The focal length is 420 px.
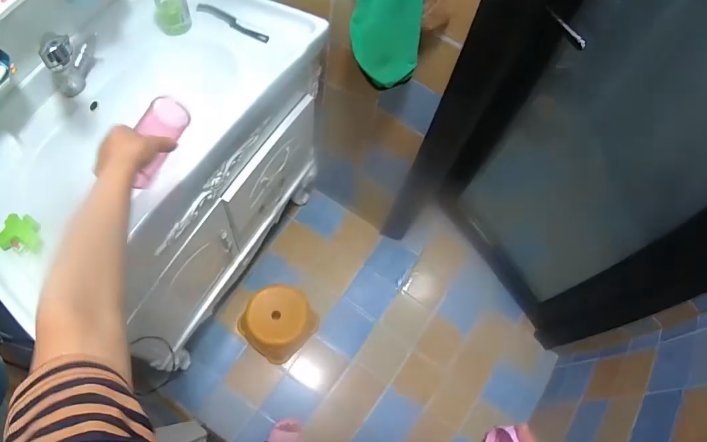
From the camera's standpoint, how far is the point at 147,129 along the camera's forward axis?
0.493 metres

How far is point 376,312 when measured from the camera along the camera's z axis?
1311 mm

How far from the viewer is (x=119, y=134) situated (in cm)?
41.6

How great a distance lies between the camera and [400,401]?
4.033ft

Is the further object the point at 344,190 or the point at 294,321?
the point at 344,190

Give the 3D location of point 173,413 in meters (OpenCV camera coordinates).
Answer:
(-0.506, 0.557, 1.024)

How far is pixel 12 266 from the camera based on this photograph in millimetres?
519

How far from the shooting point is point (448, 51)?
29.36 inches

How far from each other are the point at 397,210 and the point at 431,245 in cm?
20.7

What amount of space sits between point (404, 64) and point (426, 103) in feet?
0.437

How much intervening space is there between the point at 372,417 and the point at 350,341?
0.254 metres

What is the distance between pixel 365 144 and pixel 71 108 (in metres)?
0.765

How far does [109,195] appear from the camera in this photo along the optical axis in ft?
1.112

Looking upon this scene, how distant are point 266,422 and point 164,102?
3.390ft

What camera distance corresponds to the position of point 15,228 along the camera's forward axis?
555mm

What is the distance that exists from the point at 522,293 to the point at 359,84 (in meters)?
0.837

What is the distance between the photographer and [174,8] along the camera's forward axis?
2.445ft

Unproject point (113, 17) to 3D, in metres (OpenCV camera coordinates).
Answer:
(-0.485, -0.458, 0.706)

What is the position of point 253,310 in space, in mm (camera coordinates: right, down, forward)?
(-284, 257, 1147)

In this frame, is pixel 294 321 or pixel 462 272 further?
pixel 462 272
